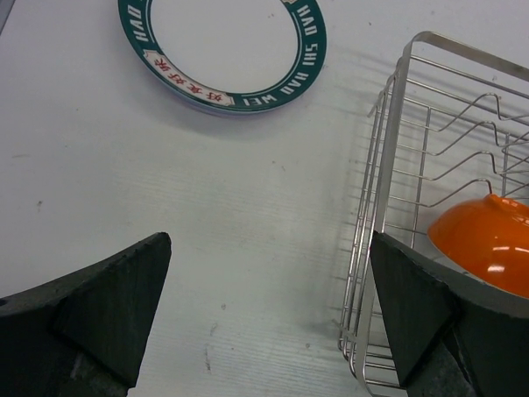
**How big is the gap between the gripper tips and the orange bowl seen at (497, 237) (cm)?**
23.1 centimeters

**Distance from the end of the fingers to the plate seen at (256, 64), please. [cm]**
25.7 centimeters

**Which way must you shift to be aligned with the rack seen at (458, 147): left or right?**
right

**How far must you still advance to be level with the rack (cm)?**
24.6 centimeters

